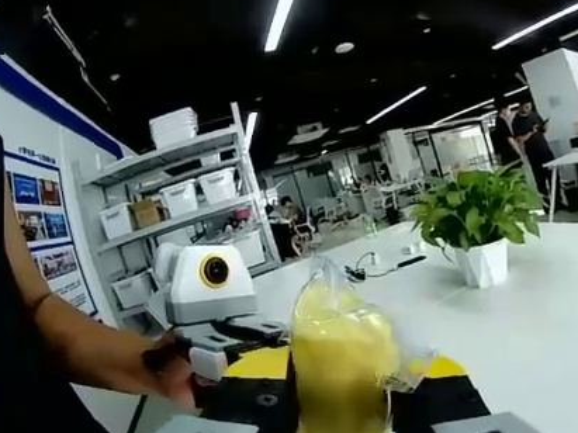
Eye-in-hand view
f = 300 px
Please report the distance between the lens and the potted green plant at [471, 220]. Answer in feet. 1.9 feet
What's the distance between the yellow silicone block at [339, 401] and pixel [428, 159]? Answer in feet. 19.7 feet
Who's farther from the camera here, pixel [428, 159] or the yellow silicone block at [339, 401]? Pixel [428, 159]
How far does pixel [238, 34] lie from the point of view of this shot? Answer in feet. 8.5 feet
